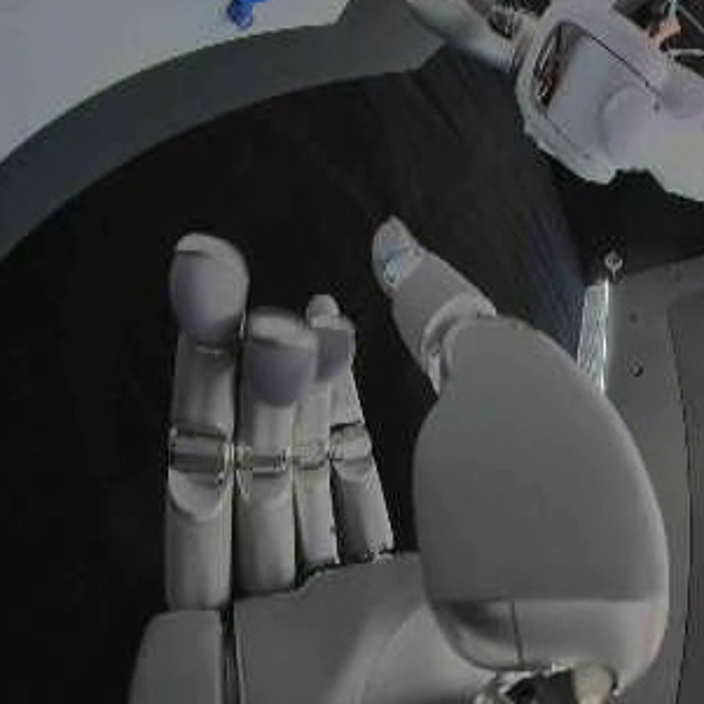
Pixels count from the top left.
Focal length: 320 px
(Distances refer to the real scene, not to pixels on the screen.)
What is the distance between the spot at pixel (377, 64) and the spot at pixel (298, 36), measured point to point? Roughly is fine. Answer in a sentence.
Going straight from the spot at pixel (377, 64) to the spot at pixel (298, 36) covers 28 cm.
Calculate the distance from the spot at pixel (293, 40) to the spot at pixel (195, 97). Roughly is fine. Answer in a sentence.
The segment joining the spot at pixel (293, 40) and the spot at pixel (195, 97) has a length of 13 cm.
Checking: how far is the spot at pixel (176, 115) from my camera right now? Roughly is fine. Answer in a sentence.
The spot at pixel (176, 115) has a depth from the camera of 29 cm.
Quick one: how much further out is the spot at pixel (377, 64) than the spot at pixel (279, 54)? Roughly is fine. Answer in a sentence.
Measured from the camera, the spot at pixel (377, 64) sits behind the spot at pixel (279, 54) by 19 cm.
Between the spot at pixel (192, 85) and the spot at pixel (176, 115), what's the distance? Roughly is fine. Answer in a sentence.
A string stretched from the spot at pixel (192, 85) to the spot at pixel (176, 115) would measure 4 cm.
Camera distance of the spot at pixel (298, 36)? Roughly is fine. Answer in a sentence.
The depth of the spot at pixel (298, 36) is 31 cm.
Find the depth of the spot at pixel (293, 40). Roughly is fine. Answer in a sentence.
Measured from the camera, the spot at pixel (293, 40) is 31 cm away.
